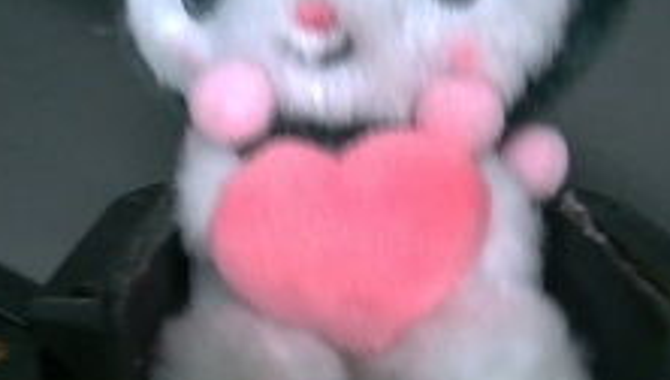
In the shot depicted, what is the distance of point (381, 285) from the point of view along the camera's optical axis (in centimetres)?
7.2

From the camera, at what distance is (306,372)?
0.073 meters

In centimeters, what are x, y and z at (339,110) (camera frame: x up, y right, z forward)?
(0.9, 0.0, 7.6)

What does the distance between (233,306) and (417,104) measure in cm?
3.2

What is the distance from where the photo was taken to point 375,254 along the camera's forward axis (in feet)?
0.235

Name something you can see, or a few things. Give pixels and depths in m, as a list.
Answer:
- small white plush toy (357, 149): 0.074 m

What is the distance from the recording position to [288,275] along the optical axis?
72mm

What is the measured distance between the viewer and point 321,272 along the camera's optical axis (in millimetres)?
71

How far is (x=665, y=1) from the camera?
0.126m

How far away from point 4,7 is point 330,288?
9.1 cm

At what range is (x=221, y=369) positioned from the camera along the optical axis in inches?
2.95

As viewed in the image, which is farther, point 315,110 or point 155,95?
point 155,95

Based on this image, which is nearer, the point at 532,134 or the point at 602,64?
the point at 532,134

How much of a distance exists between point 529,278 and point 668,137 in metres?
0.061

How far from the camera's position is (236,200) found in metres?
0.072

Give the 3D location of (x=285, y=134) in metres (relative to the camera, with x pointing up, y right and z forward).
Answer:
(0.006, -0.006, 0.077)
